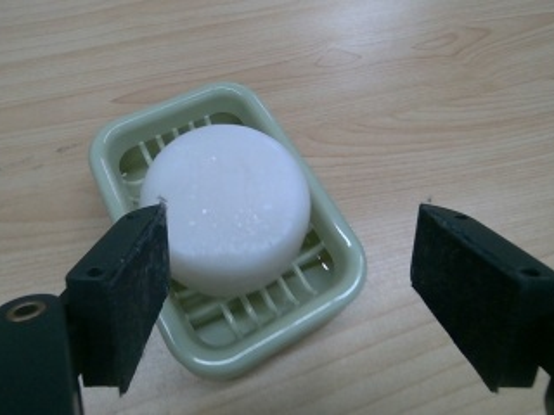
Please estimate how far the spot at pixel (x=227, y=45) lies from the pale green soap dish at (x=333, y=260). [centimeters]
about 16.0 cm
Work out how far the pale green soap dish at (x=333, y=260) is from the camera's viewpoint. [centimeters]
about 15.2 cm
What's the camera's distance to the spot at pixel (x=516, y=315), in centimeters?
about 7.0 cm
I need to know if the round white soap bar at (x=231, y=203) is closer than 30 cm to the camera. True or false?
true
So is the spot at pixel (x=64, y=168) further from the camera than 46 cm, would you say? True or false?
false
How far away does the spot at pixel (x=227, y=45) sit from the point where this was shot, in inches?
about 9.3 in
